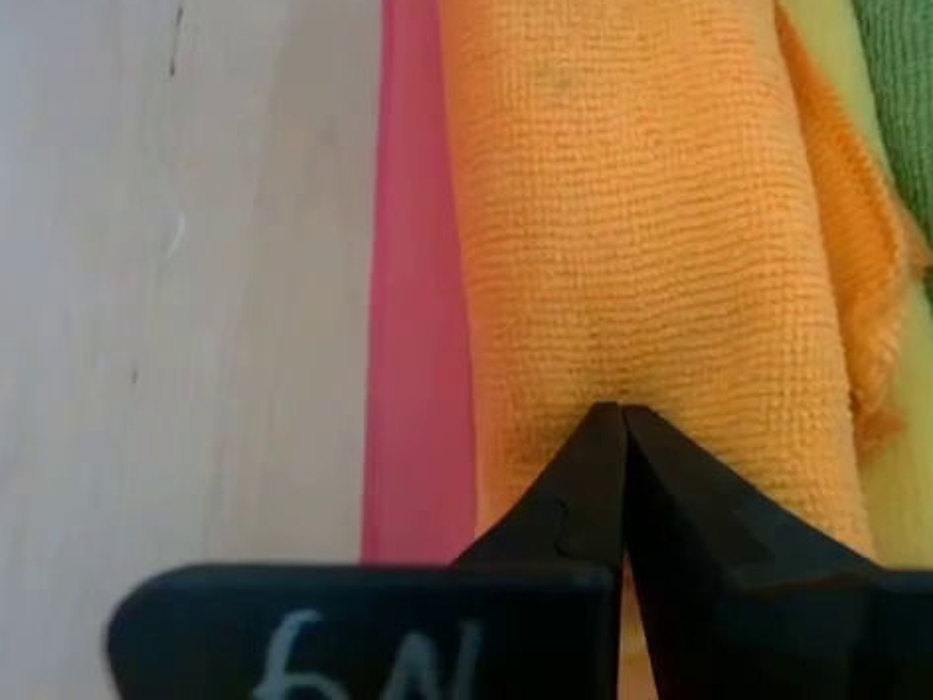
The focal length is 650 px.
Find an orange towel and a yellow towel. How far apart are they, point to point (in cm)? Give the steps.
Orange towel: pixel (657, 149), depth ≈ 11.6 cm
Yellow towel: pixel (920, 475), depth ≈ 12.8 cm
Gap in the image plane ≈ 8.2 cm
Depth gap = 12.8 − 11.6 = 1.2 cm
Total distance = √(gap in the image plane² + depth gap²) = √(8.2² + 1.2²) = 8.3 cm
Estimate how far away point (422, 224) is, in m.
0.151
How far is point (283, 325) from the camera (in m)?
0.143
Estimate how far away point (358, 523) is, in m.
0.133
